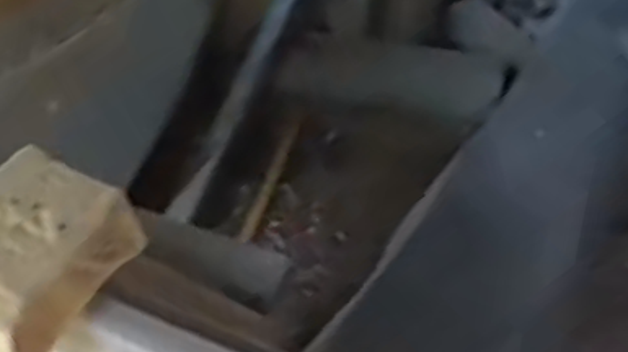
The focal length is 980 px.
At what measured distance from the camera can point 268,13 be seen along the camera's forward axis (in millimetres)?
2063

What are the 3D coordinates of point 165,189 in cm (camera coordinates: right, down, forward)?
(-27.3, 2.6, 179.0)

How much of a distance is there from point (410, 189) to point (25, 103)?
2.620 ft

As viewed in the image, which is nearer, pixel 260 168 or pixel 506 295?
pixel 506 295

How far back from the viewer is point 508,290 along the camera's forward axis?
1.577 metres

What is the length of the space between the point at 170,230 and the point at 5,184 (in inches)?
5.94

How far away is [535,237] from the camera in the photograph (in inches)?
63.98

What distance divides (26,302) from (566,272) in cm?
122.5

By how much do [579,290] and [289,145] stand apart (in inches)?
22.12

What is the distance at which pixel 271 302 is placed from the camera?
2.183 feet

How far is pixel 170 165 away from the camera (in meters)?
1.826

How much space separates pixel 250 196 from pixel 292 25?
45.3 cm

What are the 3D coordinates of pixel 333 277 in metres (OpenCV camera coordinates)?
(0.030, 0.168, 1.637)

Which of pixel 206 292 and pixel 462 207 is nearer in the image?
pixel 206 292

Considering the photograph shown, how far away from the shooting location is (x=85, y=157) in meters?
1.924

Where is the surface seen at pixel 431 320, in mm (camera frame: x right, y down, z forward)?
(179, 225, 1577)

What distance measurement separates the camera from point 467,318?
1.573m

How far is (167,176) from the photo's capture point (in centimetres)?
180.8

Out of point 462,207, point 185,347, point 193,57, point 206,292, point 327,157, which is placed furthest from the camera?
point 193,57

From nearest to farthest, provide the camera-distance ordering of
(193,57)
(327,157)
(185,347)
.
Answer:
(185,347), (327,157), (193,57)

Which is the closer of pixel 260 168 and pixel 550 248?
pixel 550 248

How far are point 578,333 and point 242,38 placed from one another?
0.872 metres

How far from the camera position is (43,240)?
0.549m
